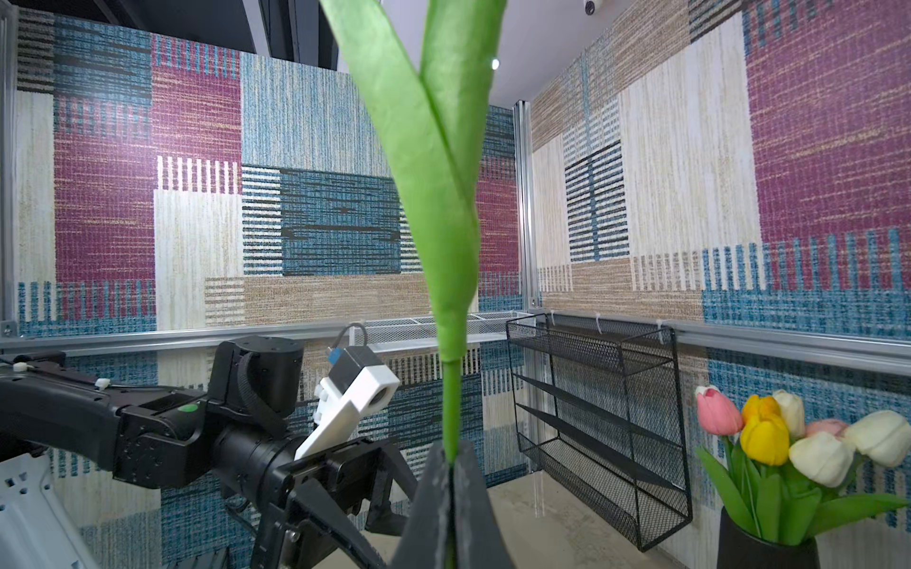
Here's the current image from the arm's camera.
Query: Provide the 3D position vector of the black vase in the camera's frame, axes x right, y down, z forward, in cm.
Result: (29.6, 25.6, 32.2)
